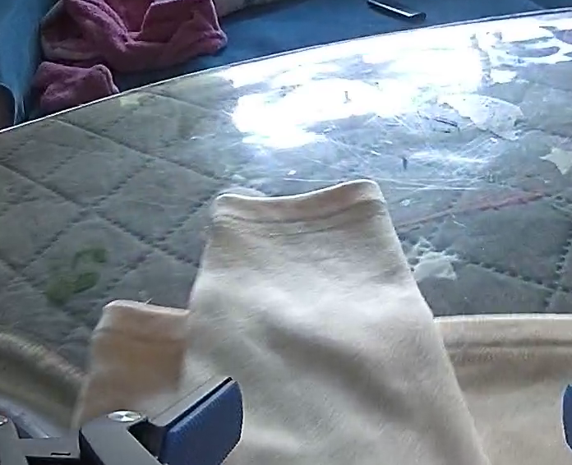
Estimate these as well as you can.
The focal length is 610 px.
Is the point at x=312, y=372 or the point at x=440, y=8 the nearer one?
The point at x=312, y=372
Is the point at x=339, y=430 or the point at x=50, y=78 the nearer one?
The point at x=339, y=430
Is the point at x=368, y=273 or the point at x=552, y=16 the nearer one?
The point at x=368, y=273
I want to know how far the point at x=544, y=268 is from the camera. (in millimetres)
229 mm
